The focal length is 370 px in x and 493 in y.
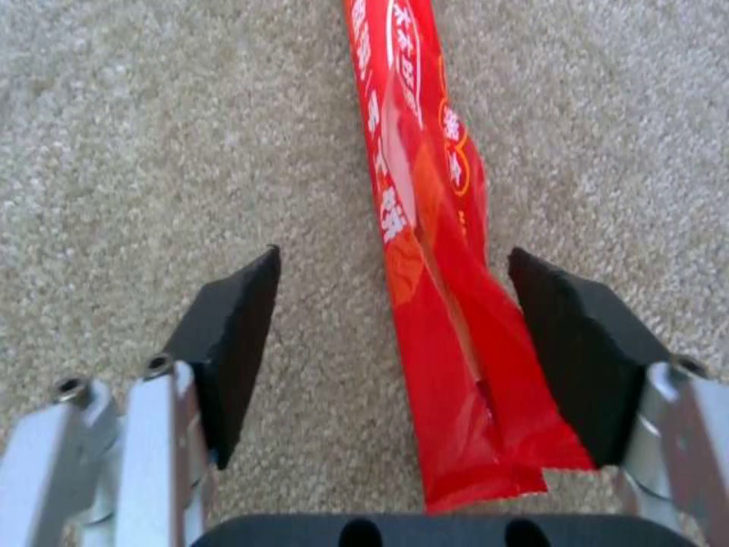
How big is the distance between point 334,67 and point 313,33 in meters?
0.02

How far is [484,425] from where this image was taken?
4.43 inches

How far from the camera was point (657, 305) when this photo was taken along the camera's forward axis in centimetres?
15.3

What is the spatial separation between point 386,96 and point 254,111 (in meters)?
0.06

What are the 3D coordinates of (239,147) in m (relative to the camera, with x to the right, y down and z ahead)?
(-0.053, -0.039, 0.153)

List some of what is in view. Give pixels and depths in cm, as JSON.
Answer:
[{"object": "long red plastic wrapper", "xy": [433, 304], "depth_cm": 11.9}]

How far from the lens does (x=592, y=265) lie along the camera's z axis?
156 millimetres

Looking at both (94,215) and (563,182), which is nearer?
(94,215)

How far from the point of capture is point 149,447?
66 millimetres

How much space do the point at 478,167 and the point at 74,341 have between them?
16.1 centimetres

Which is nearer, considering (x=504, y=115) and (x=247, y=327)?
(x=247, y=327)

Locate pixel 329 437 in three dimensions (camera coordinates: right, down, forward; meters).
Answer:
(-0.013, 0.044, 0.129)

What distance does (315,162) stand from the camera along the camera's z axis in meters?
0.15

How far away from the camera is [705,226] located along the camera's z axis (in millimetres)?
164

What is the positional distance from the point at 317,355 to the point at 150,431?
0.07 metres

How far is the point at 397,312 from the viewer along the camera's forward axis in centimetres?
12.7

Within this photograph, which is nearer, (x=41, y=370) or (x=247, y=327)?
(x=247, y=327)

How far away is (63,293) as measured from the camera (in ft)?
0.43
